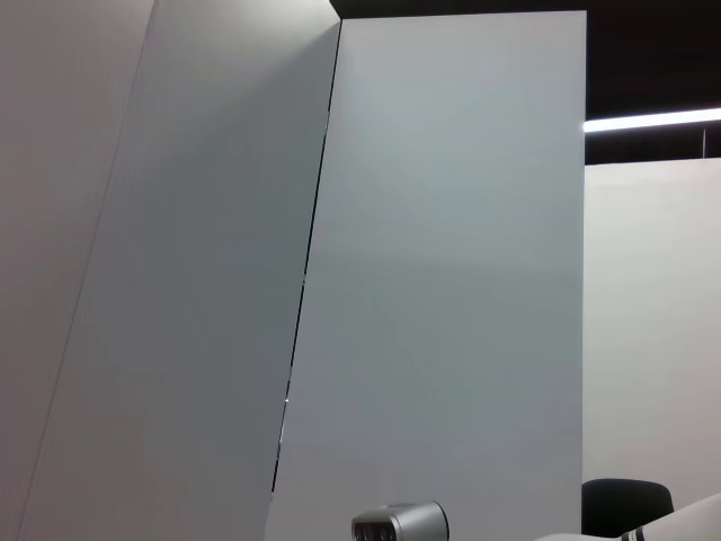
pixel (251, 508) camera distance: 906mm
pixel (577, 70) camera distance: 1055mm
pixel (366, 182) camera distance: 1086mm
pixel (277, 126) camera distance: 1002mm
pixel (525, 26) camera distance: 1104mm
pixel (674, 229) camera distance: 2891mm
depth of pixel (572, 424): 881mm
